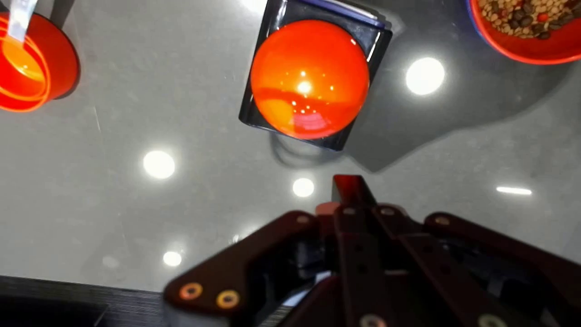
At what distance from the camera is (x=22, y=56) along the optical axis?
0.319 metres

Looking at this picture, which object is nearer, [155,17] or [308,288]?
[308,288]

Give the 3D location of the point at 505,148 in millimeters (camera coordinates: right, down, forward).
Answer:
(232, -18, 363)

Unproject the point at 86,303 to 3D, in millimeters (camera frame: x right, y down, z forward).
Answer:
(-965, 652, 1568)

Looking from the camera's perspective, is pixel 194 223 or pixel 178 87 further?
pixel 194 223

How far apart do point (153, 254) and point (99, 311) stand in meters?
1.441

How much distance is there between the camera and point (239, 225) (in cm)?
43.7

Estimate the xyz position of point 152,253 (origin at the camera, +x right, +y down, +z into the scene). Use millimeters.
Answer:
(-198, 125, 473)

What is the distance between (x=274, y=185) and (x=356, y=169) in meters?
0.099

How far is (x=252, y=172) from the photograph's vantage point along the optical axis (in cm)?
39.8

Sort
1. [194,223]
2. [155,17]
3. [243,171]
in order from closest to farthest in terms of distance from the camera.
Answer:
[155,17]
[243,171]
[194,223]

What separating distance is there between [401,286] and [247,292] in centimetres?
4.2

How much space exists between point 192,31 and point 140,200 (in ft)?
0.746

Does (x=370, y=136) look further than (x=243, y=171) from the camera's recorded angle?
No

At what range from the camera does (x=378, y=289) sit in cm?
7.8

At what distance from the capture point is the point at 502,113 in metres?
0.344

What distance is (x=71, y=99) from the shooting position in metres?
0.367

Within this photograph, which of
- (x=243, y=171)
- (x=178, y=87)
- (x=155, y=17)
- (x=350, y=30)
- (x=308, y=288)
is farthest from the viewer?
(x=243, y=171)

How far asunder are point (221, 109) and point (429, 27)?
221 millimetres

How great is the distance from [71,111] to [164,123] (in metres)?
0.105

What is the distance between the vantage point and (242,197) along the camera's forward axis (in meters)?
0.416

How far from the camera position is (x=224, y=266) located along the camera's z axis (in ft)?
0.309

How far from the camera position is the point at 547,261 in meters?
0.100
